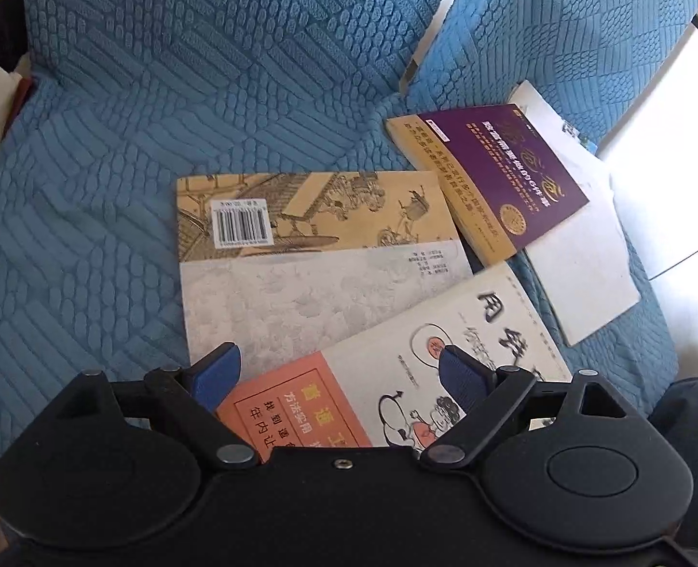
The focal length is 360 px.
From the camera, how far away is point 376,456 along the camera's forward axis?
0.209 feet

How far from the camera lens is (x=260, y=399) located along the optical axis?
15.5cm

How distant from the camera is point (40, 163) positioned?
16.6 centimetres

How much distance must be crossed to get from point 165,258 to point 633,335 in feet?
1.472

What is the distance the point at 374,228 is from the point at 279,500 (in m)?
0.197

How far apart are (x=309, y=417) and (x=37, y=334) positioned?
148mm

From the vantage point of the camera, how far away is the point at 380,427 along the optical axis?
16.4 centimetres

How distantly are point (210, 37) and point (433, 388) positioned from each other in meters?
0.293

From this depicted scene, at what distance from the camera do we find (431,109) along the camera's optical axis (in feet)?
1.027

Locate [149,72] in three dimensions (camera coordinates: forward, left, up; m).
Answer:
(0.221, 0.158, 0.165)

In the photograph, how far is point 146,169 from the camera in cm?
19.7

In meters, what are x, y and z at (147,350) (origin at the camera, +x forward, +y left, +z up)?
(0.158, 0.099, -0.034)

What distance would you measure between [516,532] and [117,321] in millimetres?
184

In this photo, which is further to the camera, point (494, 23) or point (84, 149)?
point (494, 23)

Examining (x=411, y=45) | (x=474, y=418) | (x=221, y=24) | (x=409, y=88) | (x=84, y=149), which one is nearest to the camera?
(x=474, y=418)

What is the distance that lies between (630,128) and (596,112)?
0.156 m

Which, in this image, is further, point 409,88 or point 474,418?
point 409,88

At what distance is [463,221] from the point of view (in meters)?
0.267

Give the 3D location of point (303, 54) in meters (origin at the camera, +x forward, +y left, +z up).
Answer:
(0.259, 0.038, 0.190)

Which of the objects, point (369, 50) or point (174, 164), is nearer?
point (174, 164)

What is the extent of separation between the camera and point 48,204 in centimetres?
16.2

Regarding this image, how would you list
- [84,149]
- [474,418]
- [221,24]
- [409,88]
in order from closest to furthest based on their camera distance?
1. [474,418]
2. [84,149]
3. [221,24]
4. [409,88]

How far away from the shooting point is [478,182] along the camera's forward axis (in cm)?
28.9
